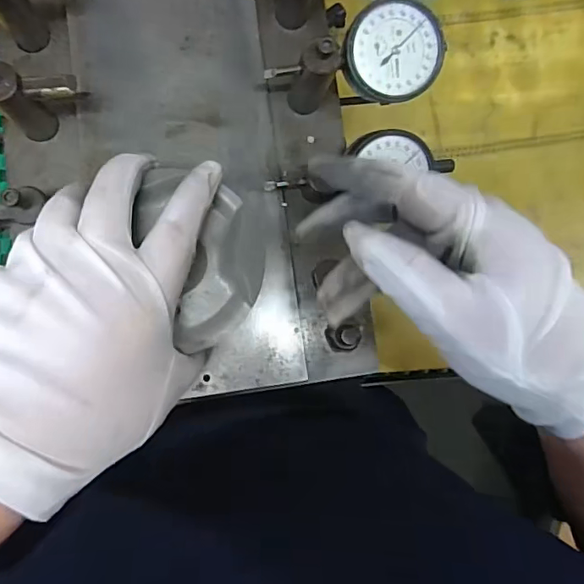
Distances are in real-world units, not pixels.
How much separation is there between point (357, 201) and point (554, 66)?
41.2 cm

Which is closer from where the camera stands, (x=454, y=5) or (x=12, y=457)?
(x=12, y=457)

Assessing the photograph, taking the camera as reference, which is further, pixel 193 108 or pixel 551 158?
pixel 551 158

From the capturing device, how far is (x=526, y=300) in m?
0.20

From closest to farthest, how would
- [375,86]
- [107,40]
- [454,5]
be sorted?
[375,86]
[107,40]
[454,5]

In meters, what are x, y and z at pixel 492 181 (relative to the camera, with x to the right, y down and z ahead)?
(0.192, -0.110, 0.501)

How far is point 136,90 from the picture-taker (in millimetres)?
307

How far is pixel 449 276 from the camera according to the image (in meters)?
0.20

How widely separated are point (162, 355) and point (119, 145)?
0.501ft

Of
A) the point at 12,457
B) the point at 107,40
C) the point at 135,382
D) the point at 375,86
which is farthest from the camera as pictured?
the point at 107,40

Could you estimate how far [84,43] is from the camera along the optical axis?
0.30m

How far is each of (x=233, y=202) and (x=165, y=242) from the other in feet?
0.17

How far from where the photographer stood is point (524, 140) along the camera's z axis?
514 mm

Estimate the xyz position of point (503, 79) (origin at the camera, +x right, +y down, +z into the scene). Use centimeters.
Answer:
(21.3, -21.8, 51.5)

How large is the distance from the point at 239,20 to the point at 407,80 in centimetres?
12.2

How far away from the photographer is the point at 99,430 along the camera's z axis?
0.689 ft

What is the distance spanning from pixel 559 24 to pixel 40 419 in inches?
23.79

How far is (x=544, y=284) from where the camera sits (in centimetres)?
19.9

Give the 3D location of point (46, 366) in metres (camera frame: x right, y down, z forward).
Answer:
(-0.098, 0.029, 0.197)

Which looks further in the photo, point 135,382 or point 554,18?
point 554,18

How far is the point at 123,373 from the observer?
8.36 inches

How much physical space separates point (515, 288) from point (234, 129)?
19.8 centimetres

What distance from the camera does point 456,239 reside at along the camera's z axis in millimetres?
207
